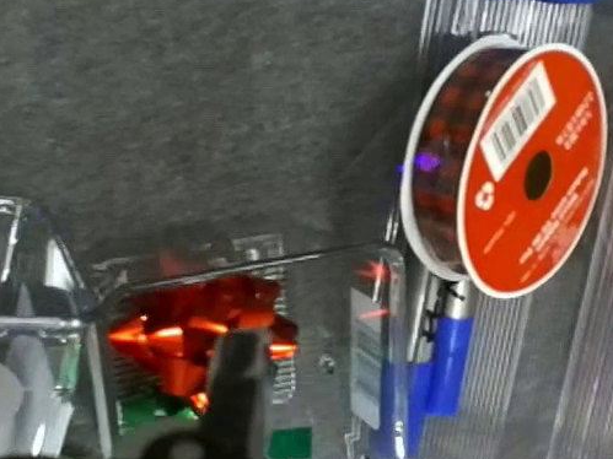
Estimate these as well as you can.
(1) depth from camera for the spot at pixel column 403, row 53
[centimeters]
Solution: 36.9 centimeters
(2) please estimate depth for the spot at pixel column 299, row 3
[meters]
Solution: 0.347 meters
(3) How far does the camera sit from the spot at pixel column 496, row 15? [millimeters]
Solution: 383 millimeters
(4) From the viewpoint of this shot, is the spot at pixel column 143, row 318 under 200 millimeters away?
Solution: nope
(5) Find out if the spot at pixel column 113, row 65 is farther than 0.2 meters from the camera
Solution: yep
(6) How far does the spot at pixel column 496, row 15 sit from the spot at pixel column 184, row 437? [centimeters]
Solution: 30.8 centimeters
